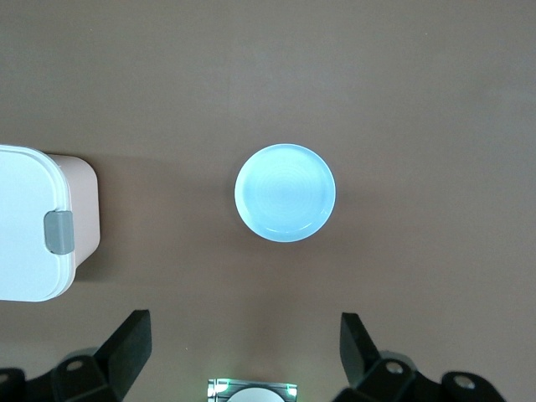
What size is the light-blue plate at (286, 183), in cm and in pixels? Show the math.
Real span ≈ 18.5 cm
Opposite edges: (234, 193), (335, 193)
Span in pixels = 335 - 234 = 101 px
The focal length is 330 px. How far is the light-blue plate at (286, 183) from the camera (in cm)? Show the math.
Distance from the camera = focal length * real span / span in pixels = 330 * 18.5 / 101 = 60.4 cm
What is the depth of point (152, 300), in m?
0.669
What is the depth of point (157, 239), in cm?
63.8
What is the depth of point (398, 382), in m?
0.097
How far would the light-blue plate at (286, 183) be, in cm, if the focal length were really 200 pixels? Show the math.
Distance from the camera = focal length * real span / span in pixels = 200 * 18.5 / 101 = 36.6 cm
